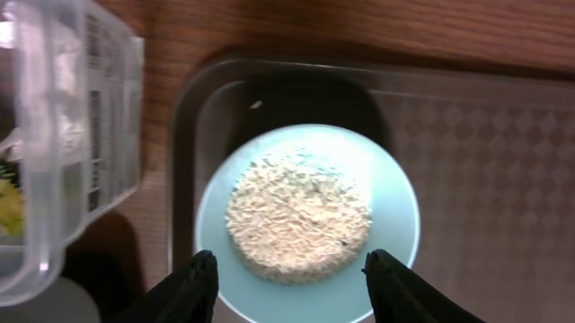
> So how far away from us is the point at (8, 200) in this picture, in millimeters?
approx. 151 millimeters
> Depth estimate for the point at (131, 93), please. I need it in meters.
approx. 0.168 meters
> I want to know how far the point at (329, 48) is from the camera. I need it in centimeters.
approx. 19.0 centimeters
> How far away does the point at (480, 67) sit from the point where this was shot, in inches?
approx. 7.8 inches
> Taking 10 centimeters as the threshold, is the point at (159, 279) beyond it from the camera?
yes
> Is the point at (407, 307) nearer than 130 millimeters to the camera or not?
yes
